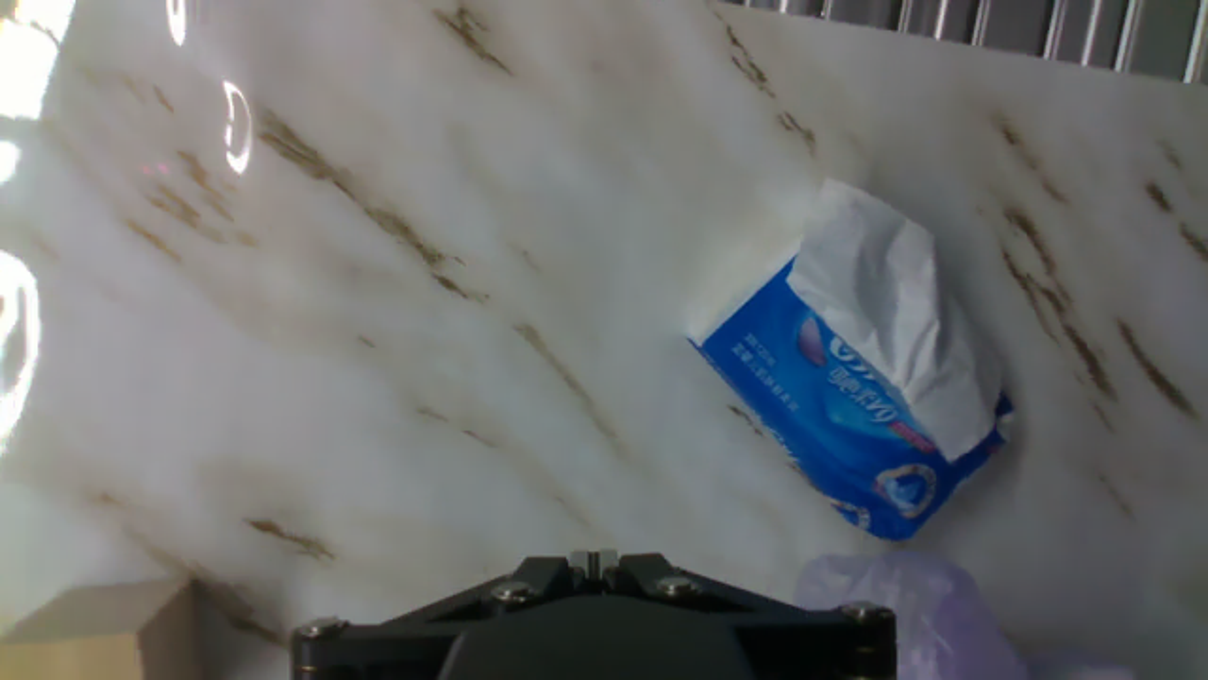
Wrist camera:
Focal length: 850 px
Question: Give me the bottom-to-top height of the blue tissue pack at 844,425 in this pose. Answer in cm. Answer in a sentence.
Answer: I'd say 5.4 cm.

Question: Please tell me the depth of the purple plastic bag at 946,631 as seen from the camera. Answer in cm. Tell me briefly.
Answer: Somewhere near 29.2 cm.

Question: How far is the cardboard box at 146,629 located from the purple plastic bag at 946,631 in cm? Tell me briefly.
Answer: Approximately 31.7 cm.

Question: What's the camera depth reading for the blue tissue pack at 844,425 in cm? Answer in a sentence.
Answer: The depth is 38.5 cm.

